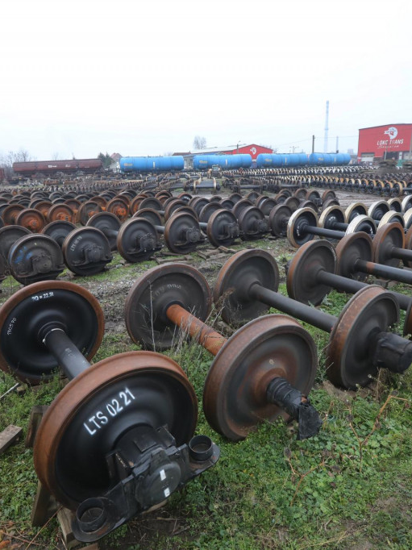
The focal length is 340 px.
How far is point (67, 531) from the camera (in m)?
2.082
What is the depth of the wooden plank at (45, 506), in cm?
216.2
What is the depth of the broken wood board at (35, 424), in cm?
253.5
